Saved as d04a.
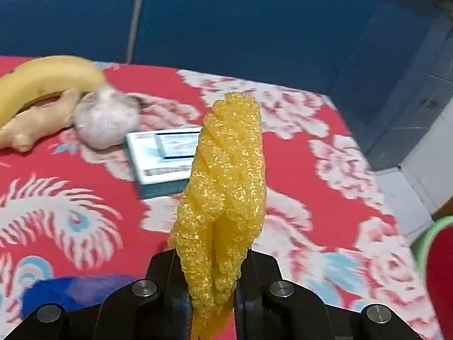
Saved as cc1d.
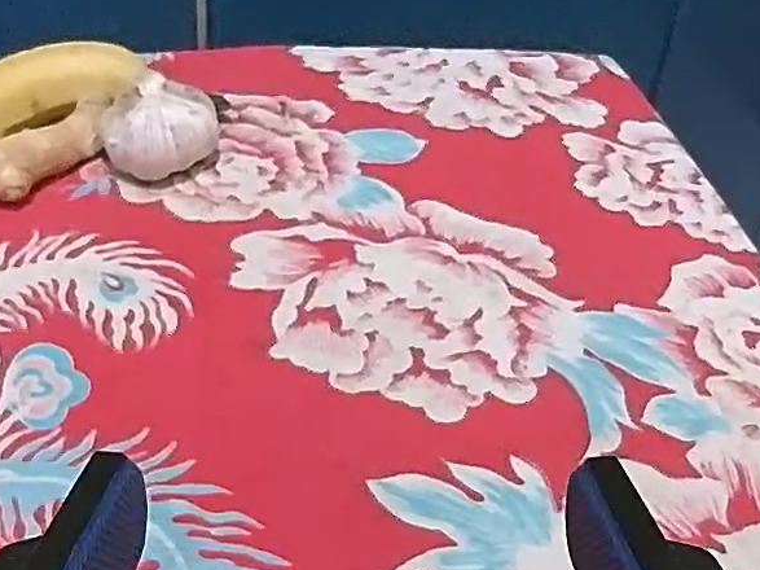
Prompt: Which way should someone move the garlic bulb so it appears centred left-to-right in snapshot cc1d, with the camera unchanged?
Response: right

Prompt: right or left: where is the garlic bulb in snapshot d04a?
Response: left

